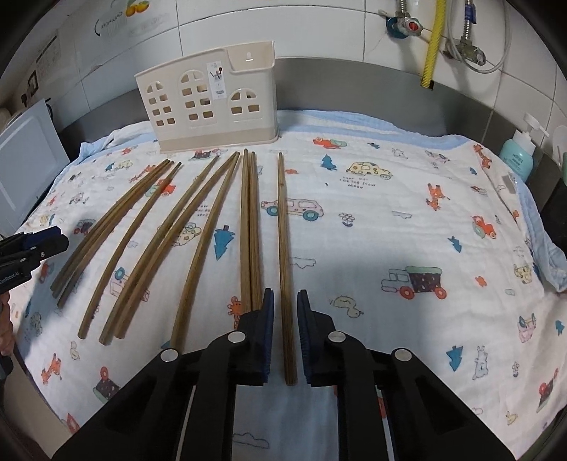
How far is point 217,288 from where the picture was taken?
5.81 inches

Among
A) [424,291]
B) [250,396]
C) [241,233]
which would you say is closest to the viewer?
[250,396]

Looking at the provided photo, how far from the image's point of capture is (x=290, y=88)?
12.11 inches

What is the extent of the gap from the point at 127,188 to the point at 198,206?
0.466ft

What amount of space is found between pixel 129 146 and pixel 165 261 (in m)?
0.356

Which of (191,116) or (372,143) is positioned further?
(372,143)

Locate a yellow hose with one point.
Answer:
(434, 39)

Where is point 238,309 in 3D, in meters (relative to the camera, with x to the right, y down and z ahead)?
(-0.029, 0.045, 0.138)

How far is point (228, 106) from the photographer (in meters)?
0.232

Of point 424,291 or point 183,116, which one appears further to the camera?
point 183,116

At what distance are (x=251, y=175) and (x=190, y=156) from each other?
0.119 metres

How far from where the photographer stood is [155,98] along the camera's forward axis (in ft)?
0.706

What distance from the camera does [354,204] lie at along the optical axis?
0.195 metres

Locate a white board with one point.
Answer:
(25,155)

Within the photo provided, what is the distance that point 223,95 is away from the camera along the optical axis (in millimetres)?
219

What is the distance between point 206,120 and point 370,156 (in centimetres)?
22.1

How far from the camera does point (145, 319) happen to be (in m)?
0.131

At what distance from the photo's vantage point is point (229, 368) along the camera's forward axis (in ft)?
0.200

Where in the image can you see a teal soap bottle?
(517,150)

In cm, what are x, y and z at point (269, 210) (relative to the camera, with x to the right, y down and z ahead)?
(-1.2, -2.8, 19.4)
